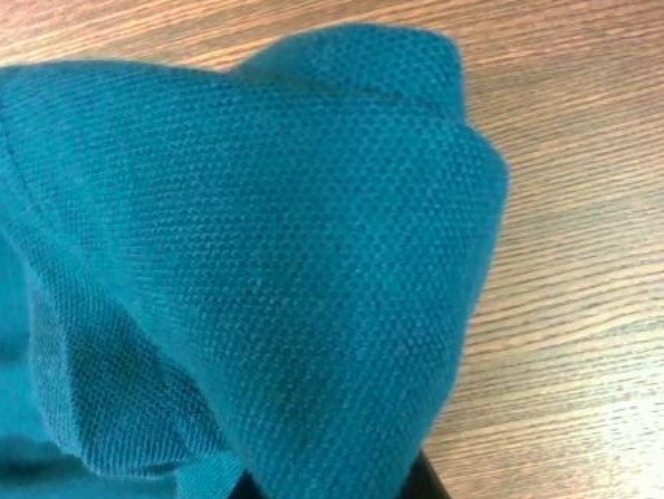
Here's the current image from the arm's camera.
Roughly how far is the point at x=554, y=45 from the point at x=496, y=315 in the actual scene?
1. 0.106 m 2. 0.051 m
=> 1.
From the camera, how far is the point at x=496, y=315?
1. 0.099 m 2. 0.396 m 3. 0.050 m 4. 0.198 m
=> 4.
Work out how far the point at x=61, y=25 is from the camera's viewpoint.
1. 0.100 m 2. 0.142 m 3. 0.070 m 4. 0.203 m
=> 4.
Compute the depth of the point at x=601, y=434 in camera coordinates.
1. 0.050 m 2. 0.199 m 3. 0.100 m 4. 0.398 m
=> 2.
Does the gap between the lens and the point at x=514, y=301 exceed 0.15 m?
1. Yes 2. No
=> 1.
